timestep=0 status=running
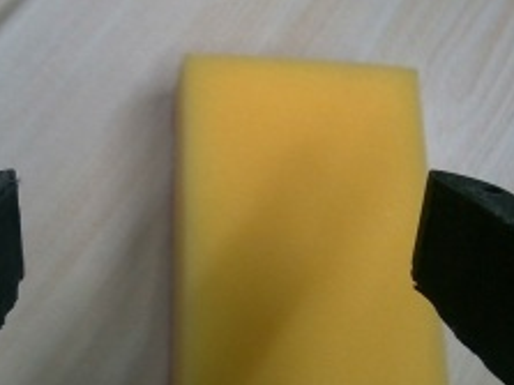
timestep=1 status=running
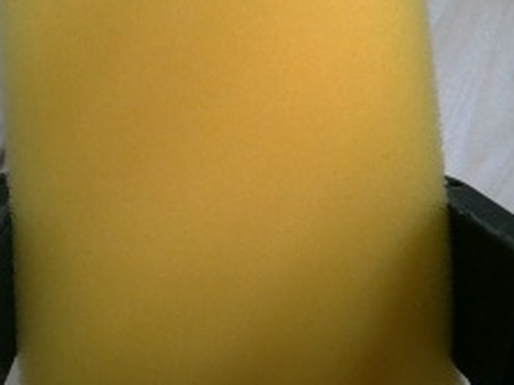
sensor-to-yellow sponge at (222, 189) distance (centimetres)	7.5
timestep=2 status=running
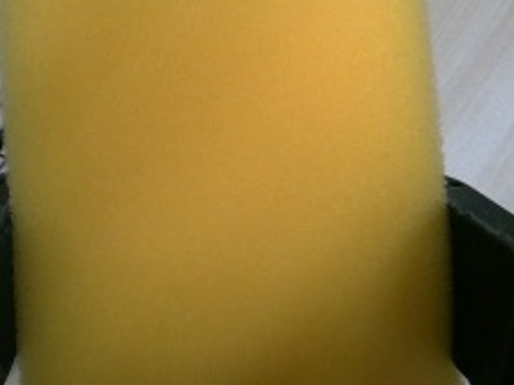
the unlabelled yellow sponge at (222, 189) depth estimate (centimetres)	7.5
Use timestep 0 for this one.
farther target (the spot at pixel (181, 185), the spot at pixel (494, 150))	spot at pixel (494, 150)
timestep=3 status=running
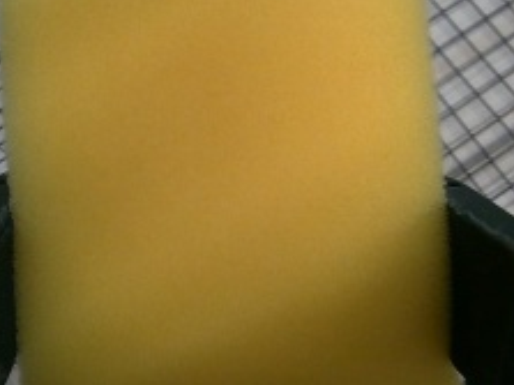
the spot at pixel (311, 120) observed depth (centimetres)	7.8
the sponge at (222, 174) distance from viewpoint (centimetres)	7.6
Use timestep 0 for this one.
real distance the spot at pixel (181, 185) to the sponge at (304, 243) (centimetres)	3.6
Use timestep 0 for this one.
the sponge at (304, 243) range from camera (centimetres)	13.6
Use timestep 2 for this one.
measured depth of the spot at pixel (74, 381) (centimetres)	7.4
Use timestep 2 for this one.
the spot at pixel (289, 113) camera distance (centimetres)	7.6
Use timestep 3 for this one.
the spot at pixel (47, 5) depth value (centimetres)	6.9
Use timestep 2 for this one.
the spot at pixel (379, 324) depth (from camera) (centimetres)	8.2
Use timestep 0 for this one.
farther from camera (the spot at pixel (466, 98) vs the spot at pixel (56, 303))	spot at pixel (466, 98)
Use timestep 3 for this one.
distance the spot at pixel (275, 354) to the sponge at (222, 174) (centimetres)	2.9
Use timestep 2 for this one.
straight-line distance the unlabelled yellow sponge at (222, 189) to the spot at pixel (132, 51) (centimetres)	2.4
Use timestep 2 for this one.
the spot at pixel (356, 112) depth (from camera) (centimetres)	7.8
